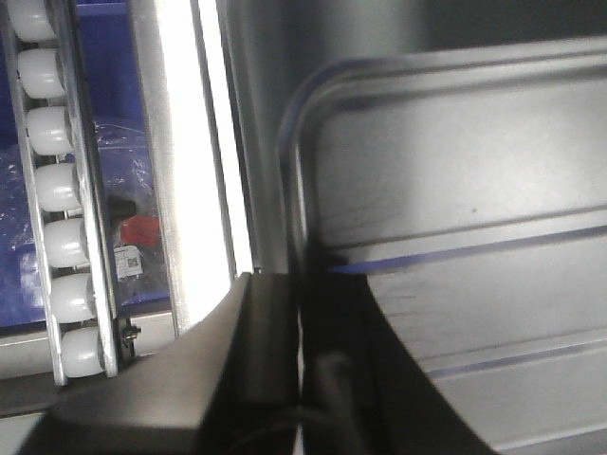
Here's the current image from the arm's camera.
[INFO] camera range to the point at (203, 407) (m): 0.06
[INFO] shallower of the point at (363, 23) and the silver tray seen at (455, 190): silver tray seen at (455, 190)
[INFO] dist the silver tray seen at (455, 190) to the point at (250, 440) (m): 0.08
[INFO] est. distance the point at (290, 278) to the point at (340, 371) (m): 0.04
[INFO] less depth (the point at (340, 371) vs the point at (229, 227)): point at (340, 371)
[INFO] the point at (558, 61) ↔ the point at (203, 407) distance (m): 0.11
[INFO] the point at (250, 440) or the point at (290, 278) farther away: point at (290, 278)
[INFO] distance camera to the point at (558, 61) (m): 0.12
